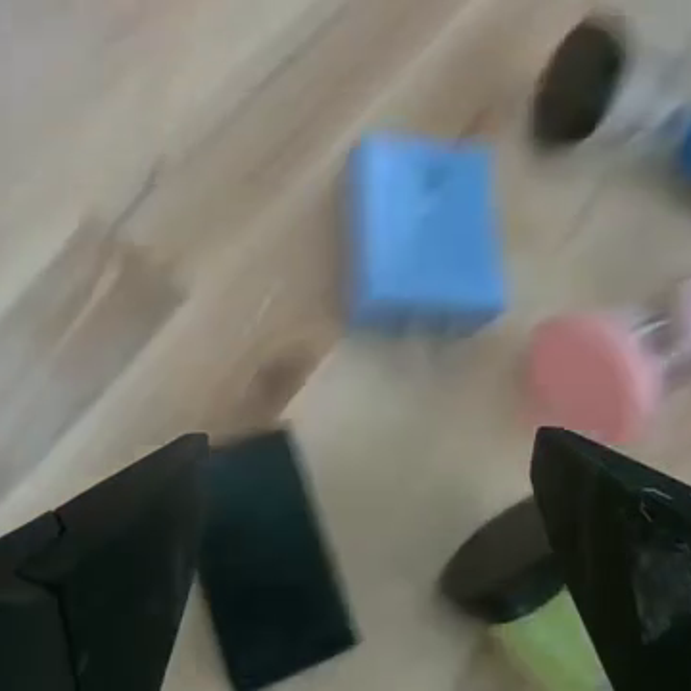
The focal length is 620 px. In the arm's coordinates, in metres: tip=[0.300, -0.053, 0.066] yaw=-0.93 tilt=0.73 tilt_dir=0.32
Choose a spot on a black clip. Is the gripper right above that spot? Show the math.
Black clip: at (271, 559)
Spot straight below the gripper: (298, 498)
Error right in the image ≈ -0.007 m
Error up in the image ≈ -0.016 m
Image right, in the arm's axes = (cos(yaw), sin(yaw)) = (cos(-0.93), sin(-0.93)) = (0.598, -0.802)
Image up, in the arm's axes = (-sin(yaw), cos(yaw)) = (0.802, 0.598)
Move = error right × image right + error up × image up = -0.007 × (0.598, -0.802) + (-0.016) × (0.802, 0.598) = (-0.017, -0.004) m
New position = tip + move = (0.300, -0.053) + (-0.017, -0.004) = (0.283, -0.057) m
Length of the move = √((-0.017)² + (-0.004)²) = 0.017 m
Lined up (within 0.02 m)? 0.017 < 0.02, so yes
